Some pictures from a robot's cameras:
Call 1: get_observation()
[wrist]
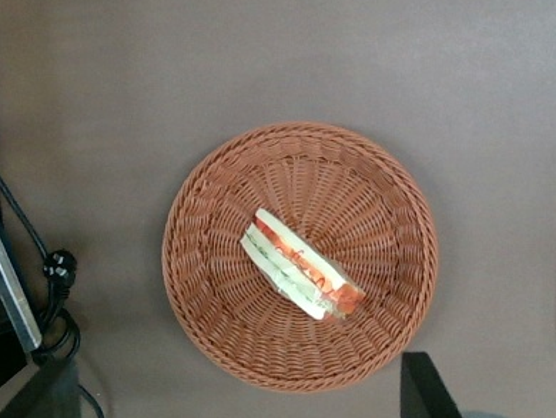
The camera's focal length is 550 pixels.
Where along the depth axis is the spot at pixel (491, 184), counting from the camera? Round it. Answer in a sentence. The depth is 0.61 m.
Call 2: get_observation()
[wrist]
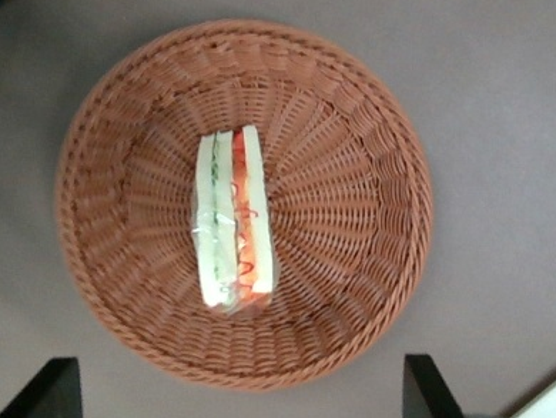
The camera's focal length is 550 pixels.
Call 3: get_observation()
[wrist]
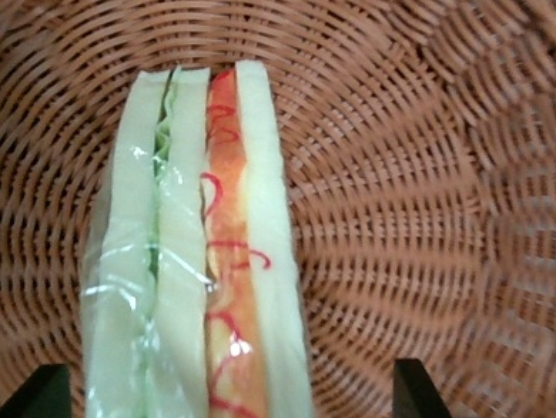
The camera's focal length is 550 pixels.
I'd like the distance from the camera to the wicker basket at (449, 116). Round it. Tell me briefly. Somewhere near 0.22 m.
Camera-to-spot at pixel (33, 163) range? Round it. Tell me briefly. 0.21 m.
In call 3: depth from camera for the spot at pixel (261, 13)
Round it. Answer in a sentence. It's roughly 0.21 m from the lens.
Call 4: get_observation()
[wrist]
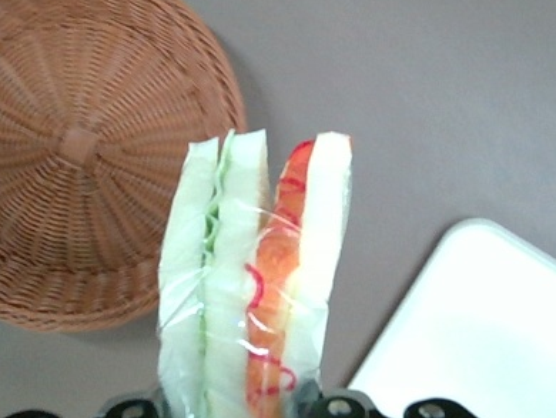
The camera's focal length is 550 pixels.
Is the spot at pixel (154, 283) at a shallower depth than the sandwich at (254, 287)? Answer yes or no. no
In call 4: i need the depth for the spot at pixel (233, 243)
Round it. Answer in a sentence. The spot at pixel (233, 243) sits about 0.14 m away.
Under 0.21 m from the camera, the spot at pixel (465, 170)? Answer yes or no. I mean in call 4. no
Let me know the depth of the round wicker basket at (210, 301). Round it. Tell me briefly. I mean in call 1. Close to 0.64 m.
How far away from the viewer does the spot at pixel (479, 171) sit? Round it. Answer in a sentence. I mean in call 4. The depth is 0.46 m.
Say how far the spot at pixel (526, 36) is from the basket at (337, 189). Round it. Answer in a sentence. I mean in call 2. I get 0.20 m.
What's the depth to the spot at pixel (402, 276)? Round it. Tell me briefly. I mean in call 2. 0.43 m or so.
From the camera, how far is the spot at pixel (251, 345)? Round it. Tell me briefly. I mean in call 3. 0.13 m from the camera.
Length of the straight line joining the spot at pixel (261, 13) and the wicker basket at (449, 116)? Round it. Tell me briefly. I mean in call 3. About 0.09 m.
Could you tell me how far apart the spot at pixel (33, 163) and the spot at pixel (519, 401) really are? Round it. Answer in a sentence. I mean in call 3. I'd say 0.21 m.
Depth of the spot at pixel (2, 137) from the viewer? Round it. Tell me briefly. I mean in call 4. Estimated at 0.48 m.
